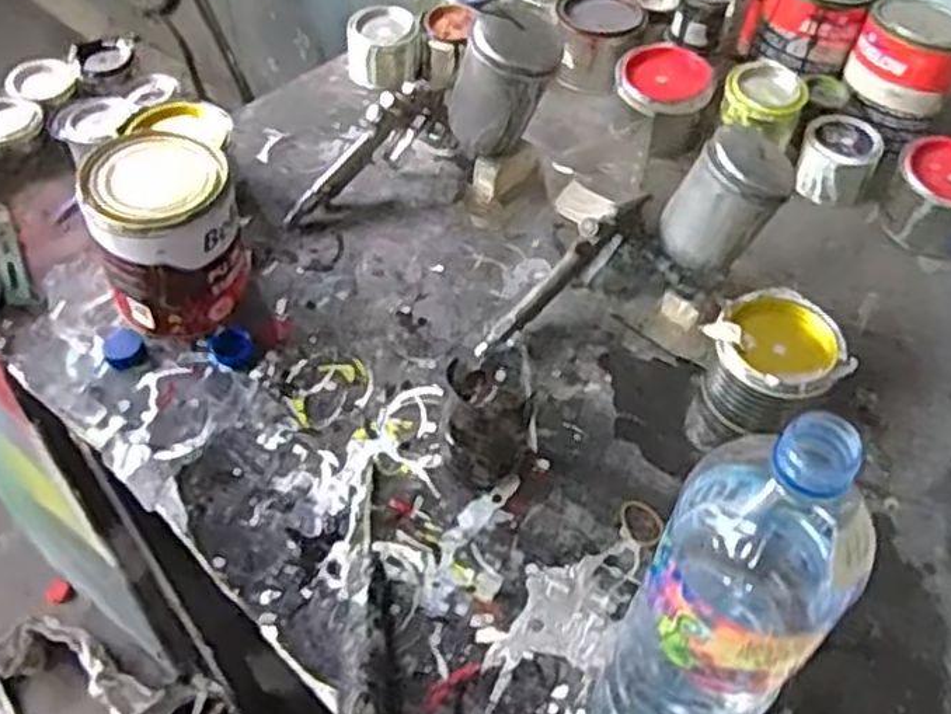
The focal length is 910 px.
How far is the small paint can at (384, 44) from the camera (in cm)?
98.0
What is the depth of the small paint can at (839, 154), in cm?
90.7
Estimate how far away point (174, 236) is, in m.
0.680
